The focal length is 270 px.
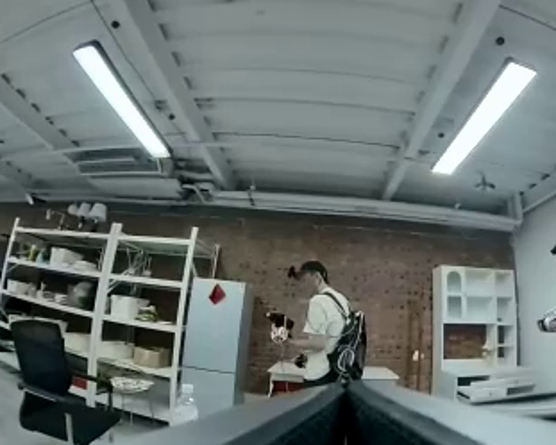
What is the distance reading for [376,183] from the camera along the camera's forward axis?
123.70 inches

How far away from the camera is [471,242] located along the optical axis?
292.4 centimetres

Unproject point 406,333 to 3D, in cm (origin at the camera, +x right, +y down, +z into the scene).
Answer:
(143.7, 126.6, 267.0)

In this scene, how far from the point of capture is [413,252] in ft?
9.81

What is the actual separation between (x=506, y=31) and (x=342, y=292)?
281.1cm

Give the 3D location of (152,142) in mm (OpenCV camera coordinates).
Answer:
(-1079, -691, 2281)

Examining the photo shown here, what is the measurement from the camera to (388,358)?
2.61 metres

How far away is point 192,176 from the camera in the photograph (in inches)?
127.55

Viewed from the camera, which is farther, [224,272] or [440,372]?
[224,272]

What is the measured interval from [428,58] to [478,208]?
8.485 ft

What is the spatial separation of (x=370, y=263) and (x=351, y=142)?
1.43 metres

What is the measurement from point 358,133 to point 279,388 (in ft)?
8.13

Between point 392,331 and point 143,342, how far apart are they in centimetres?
293.8

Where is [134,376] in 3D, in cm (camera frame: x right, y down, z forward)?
(-151.0, 149.5, 242.0)

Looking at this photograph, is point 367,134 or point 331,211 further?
point 331,211

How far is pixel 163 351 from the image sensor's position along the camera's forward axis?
2.45 m

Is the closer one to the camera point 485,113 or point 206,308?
point 485,113

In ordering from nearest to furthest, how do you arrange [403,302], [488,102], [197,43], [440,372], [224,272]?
[488,102] → [197,43] → [440,372] → [403,302] → [224,272]

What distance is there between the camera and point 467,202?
308.2 centimetres

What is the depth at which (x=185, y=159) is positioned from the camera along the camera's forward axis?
10.773 feet

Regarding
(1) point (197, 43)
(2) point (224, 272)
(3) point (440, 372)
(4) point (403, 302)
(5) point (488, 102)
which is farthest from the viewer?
(2) point (224, 272)

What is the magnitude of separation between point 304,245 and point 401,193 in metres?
1.42

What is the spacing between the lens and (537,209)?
2371mm
